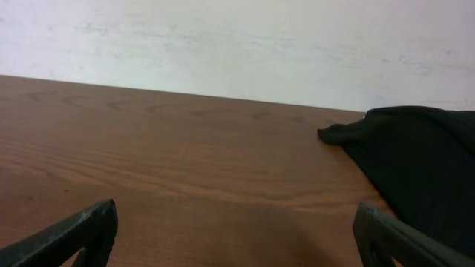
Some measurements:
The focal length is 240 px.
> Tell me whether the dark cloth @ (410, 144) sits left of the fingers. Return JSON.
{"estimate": false}
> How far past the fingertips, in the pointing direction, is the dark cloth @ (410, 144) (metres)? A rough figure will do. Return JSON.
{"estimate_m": 0.25}
